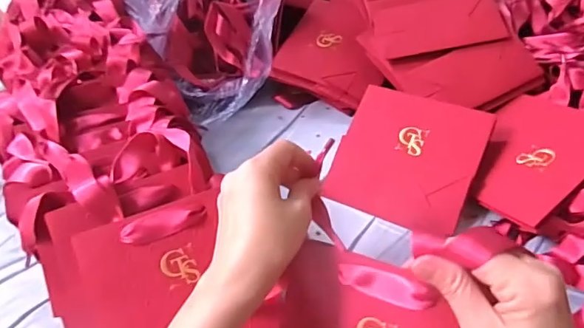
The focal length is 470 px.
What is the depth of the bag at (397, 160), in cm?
48.7
